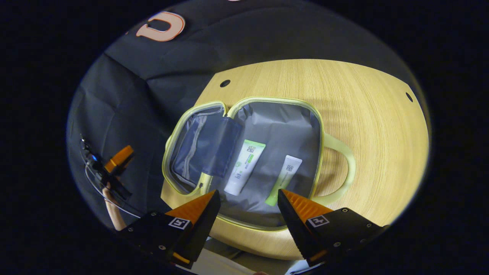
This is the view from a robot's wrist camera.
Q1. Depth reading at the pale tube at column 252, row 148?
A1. about 28.9 centimetres

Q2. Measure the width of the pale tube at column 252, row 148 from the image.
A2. about 4.2 centimetres

